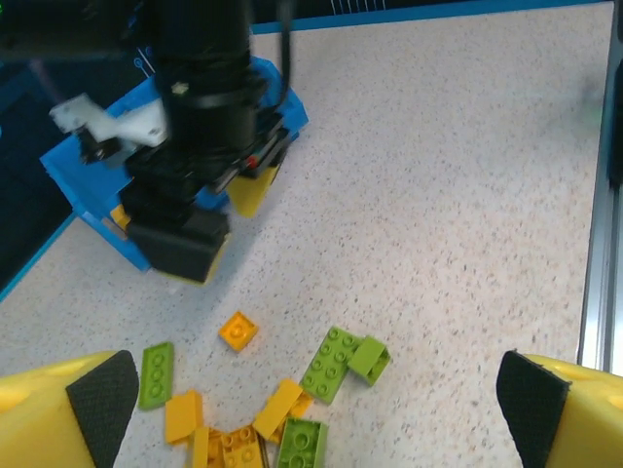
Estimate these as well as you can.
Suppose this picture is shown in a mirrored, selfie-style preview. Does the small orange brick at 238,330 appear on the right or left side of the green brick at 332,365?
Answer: right
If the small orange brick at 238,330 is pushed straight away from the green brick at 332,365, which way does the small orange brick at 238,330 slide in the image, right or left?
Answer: left
